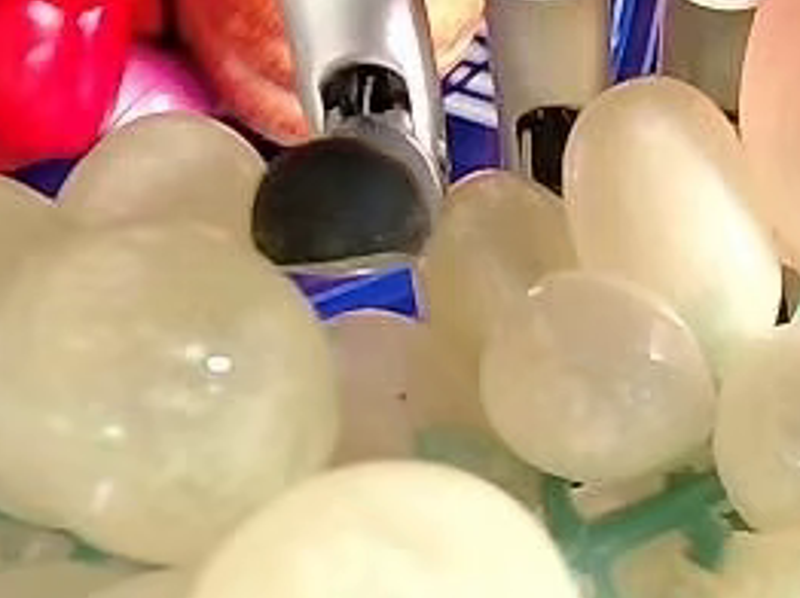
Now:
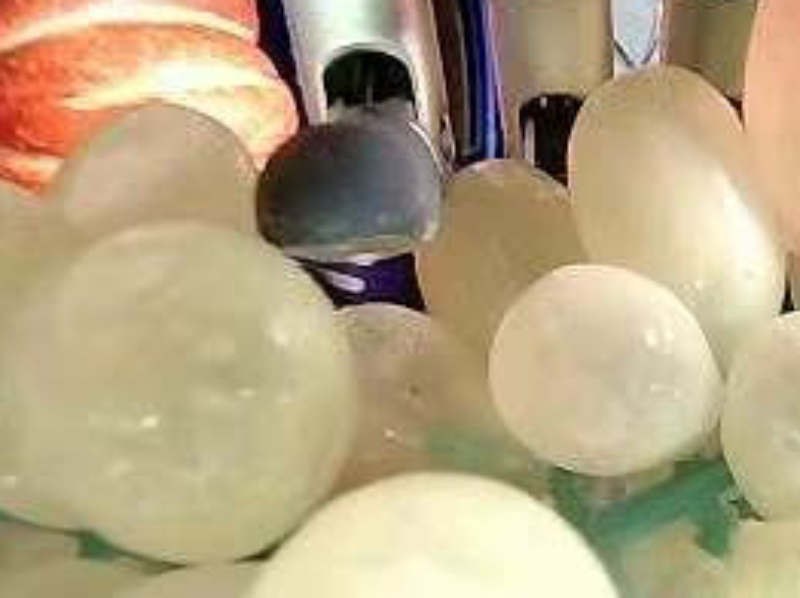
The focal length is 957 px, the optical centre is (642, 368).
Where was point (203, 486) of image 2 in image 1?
moved
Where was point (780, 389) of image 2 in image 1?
moved
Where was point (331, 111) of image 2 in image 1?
on the gripper
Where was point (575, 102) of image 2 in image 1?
on the gripper
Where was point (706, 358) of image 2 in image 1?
moved
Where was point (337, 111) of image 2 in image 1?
on the gripper
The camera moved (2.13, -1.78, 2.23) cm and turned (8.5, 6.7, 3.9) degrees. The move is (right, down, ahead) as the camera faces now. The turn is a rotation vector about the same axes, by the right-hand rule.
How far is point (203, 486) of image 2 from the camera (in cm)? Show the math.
Same point in image 1: it moved, so can't triangulate
Depth ≈ 8.5 cm
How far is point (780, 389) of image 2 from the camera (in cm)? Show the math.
Same point in image 1: it moved, so can't triangulate
Depth ≈ 9.6 cm
